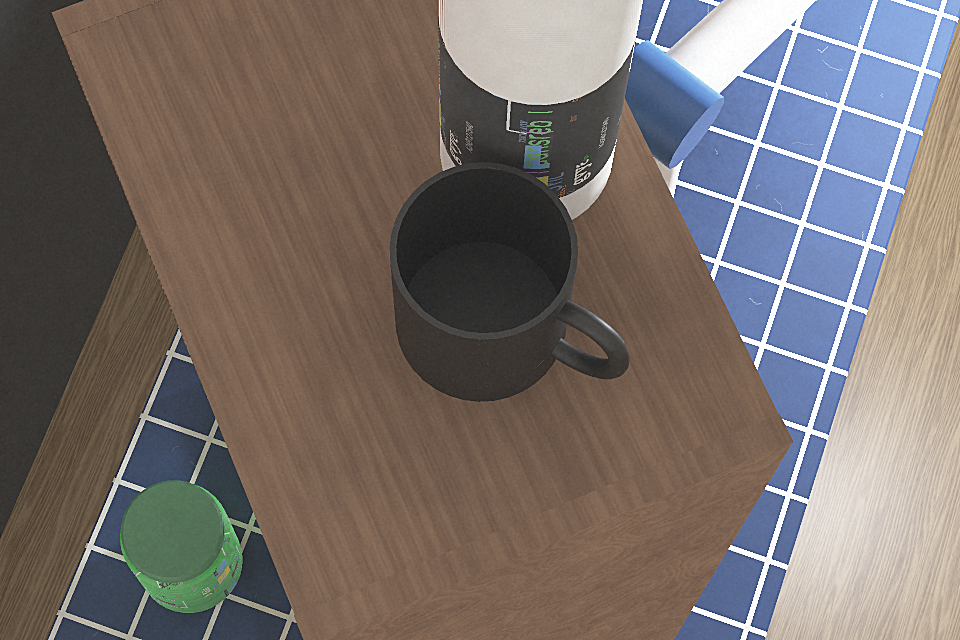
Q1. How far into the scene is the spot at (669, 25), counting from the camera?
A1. It's 72.1 inches away.

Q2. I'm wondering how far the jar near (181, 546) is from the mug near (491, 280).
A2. It comes to 23.5 inches.

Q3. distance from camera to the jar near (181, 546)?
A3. That's 61.2 inches.

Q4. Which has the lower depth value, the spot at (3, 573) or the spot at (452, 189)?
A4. The spot at (452, 189) is closest.

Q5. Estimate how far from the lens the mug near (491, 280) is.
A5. About 40.8 inches.

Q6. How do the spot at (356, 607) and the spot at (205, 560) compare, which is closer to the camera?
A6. The spot at (356, 607) is closer.

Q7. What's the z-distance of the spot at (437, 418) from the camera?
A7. The camera is 40.1 inches from the spot at (437, 418).

